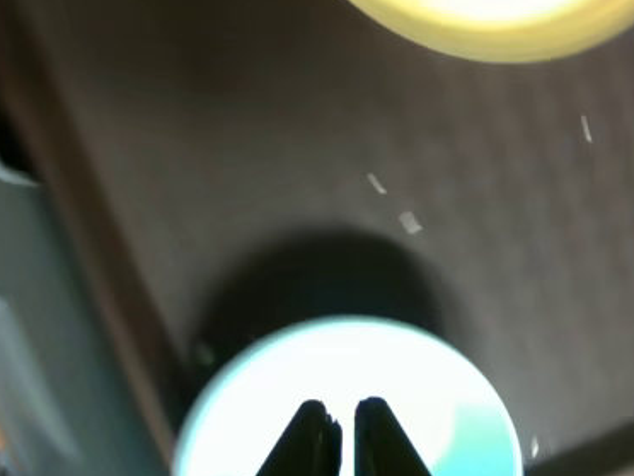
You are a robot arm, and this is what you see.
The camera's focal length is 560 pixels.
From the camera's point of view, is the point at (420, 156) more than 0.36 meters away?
no
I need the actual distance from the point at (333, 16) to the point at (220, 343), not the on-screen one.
0.138 meters
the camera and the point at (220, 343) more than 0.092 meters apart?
yes
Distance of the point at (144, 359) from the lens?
0.222 meters
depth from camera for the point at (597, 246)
0.234 meters
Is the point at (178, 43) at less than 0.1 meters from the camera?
no
